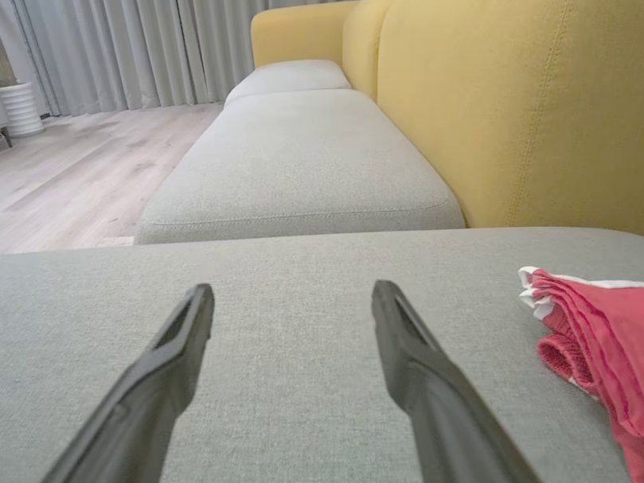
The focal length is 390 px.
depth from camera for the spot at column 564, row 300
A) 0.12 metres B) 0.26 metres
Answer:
B) 0.26 metres
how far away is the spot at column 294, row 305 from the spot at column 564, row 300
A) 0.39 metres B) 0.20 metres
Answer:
B) 0.20 metres
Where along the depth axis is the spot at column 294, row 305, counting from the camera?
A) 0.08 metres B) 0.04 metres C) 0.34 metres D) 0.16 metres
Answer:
C) 0.34 metres
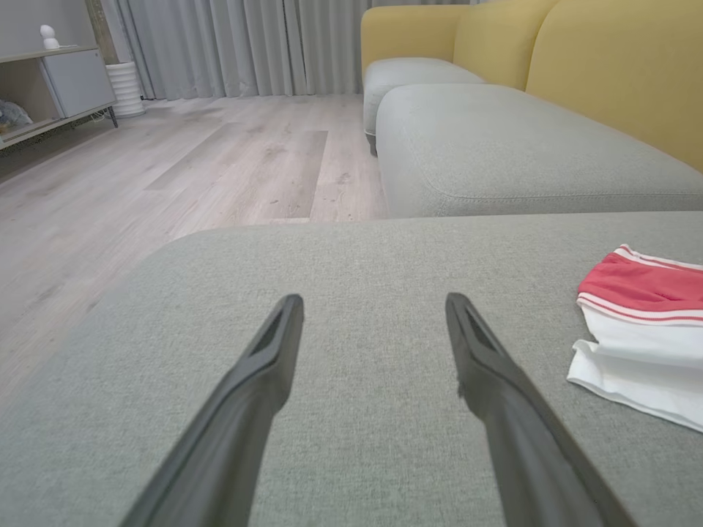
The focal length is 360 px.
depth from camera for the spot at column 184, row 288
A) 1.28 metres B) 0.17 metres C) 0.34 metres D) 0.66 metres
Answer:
C) 0.34 metres
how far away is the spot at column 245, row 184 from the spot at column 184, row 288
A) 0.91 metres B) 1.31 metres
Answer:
B) 1.31 metres
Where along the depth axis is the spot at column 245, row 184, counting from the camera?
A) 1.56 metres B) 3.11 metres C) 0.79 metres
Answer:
A) 1.56 metres
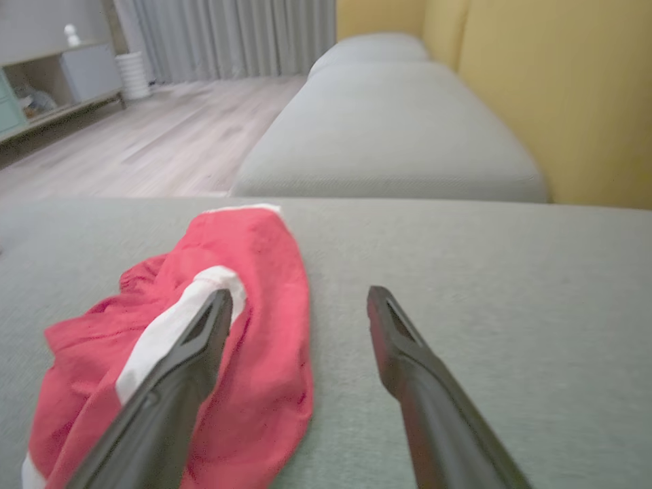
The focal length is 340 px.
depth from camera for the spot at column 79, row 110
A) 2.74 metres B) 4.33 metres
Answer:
A) 2.74 metres
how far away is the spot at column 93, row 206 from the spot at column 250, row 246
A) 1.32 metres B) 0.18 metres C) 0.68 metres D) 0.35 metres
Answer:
D) 0.35 metres
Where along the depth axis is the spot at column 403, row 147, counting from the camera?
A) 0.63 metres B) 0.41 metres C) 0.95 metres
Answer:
A) 0.63 metres
